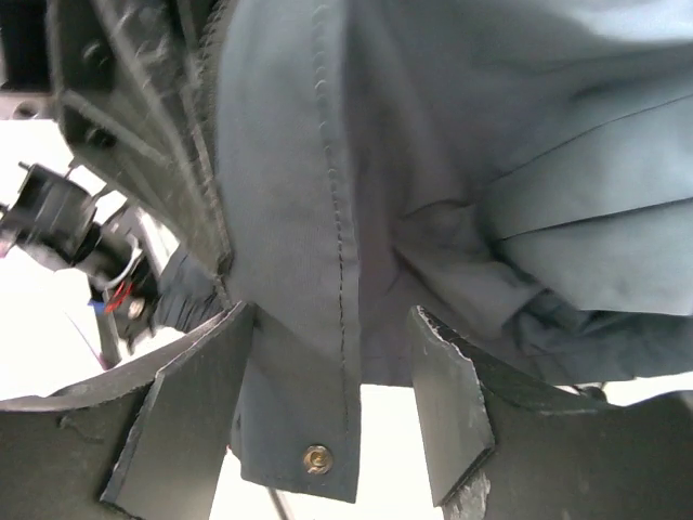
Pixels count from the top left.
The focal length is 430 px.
camera range to the surface at (340,255) - 126 millimetres
camera range to the surface at (448,373) - 91 millimetres
camera range to the surface at (340,156) - 117 millimetres
camera range to the surface at (196,246) - 141 millimetres
